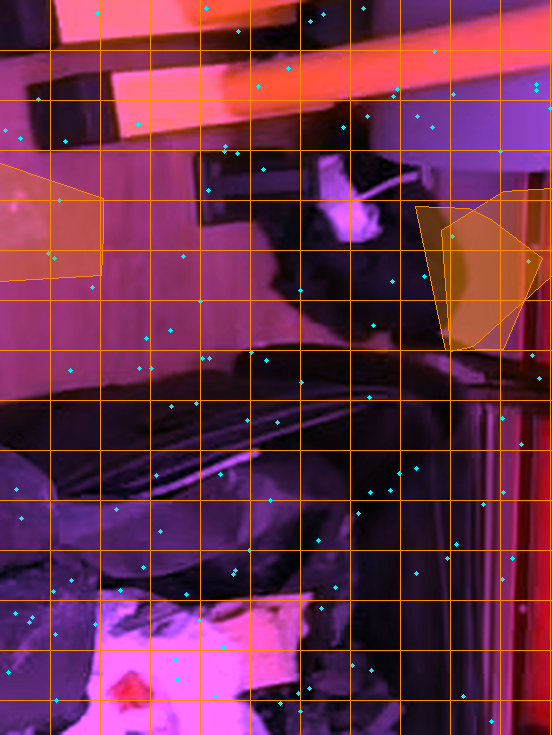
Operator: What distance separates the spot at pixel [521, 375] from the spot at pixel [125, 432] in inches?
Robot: 17.4 in.
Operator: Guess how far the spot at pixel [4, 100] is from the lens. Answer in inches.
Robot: 32.9 in.
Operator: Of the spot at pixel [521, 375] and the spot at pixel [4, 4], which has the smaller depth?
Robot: The spot at pixel [4, 4].
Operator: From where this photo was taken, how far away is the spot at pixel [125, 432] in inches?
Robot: 27.2 in.
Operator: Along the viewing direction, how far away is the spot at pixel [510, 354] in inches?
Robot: 44.0 in.
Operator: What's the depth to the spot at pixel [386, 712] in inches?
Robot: 32.3 in.
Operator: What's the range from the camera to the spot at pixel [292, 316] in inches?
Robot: 44.0 in.
